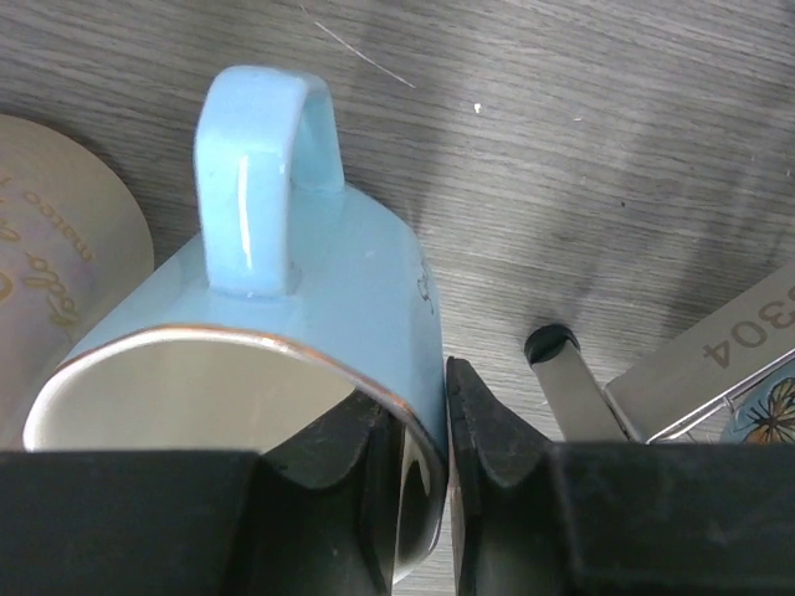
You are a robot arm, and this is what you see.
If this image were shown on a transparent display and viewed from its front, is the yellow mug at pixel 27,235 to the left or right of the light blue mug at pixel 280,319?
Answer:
Left.
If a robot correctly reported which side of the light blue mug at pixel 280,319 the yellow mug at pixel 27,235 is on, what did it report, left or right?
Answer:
Left.
